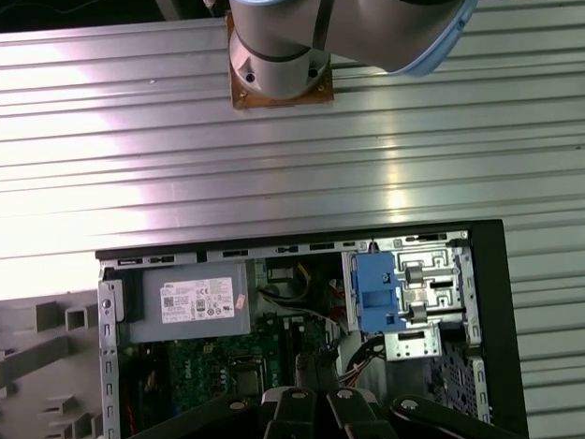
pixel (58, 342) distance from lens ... 52.1 cm.
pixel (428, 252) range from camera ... 40.3 cm.
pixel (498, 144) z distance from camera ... 58.6 cm.
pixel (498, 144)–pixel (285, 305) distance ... 41.9 cm.
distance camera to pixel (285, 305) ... 54.0 cm.
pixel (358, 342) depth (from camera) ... 55.1 cm.
